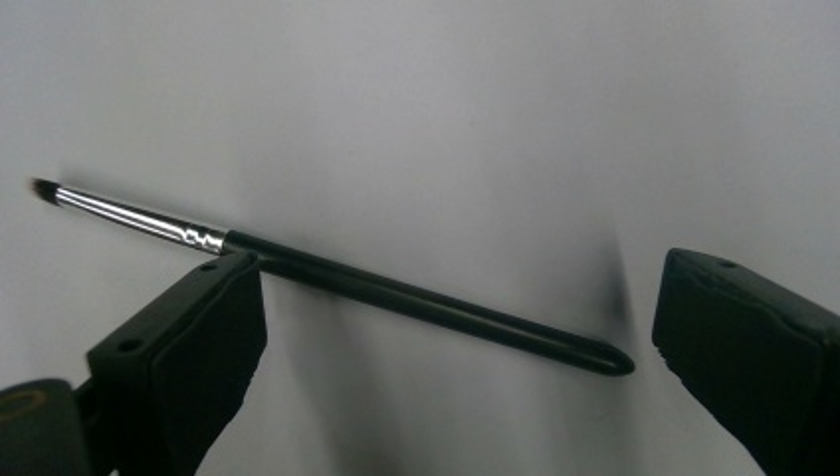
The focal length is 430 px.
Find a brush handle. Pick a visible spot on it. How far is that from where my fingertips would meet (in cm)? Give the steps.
Where the fingertips would meet: pixel (453, 263), depth ≈ 11.2 cm
Brush handle: pixel (288, 262), depth ≈ 10.3 cm
Forward = object depth − fingertip depth = 10.3 − 11.2 = -0.9 cm
Right of the fingertips ≈ -4.0 cm
Down from the fingertips ≈ -0.1 cm
Straight-line distance = √(forward² + right² + down²) = √((-0.9)² + (-4.0)² + (-0.1)²) = 4.1 cm
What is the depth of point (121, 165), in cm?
10.6
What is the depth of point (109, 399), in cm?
5.3
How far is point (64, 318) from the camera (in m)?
0.109
